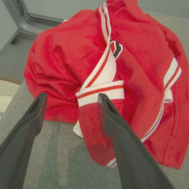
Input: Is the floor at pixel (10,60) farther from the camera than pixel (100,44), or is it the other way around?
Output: the floor at pixel (10,60)
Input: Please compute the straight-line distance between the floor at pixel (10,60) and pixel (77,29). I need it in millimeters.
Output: About 579 millimeters, straight-line.
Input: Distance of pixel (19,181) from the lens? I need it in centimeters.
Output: Around 5.7 centimeters.
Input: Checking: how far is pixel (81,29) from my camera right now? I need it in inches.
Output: It's about 7.6 inches away.
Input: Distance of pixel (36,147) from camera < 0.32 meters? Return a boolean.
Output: true
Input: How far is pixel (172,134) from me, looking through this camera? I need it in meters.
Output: I'd estimate 0.144 meters.
